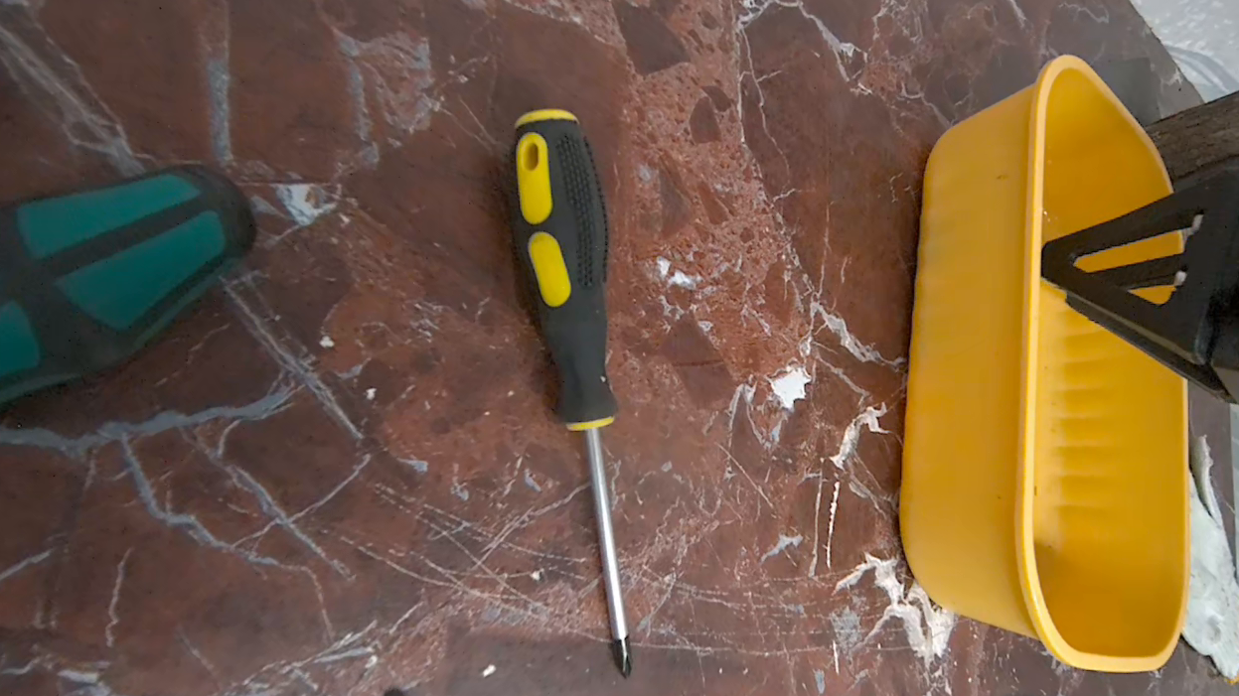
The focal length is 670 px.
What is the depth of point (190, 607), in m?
0.144
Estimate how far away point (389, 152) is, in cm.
17.8
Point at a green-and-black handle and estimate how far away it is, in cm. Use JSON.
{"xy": [6, 301], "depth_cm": 11.0}
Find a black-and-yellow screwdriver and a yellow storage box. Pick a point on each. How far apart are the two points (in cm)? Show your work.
Black-and-yellow screwdriver: pixel (567, 281), depth ≈ 18.5 cm
Yellow storage box: pixel (965, 382), depth ≈ 27.3 cm
Difference in the image plane ≈ 14.8 cm
Depth difference = 27.3 - 18.5 = 8.8 cm
Distance = sqrt(difference in the image plane^2 + depth difference^2) = sqrt(14.8^2 + 8.8^2) = 17.2 cm
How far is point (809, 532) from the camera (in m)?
0.262
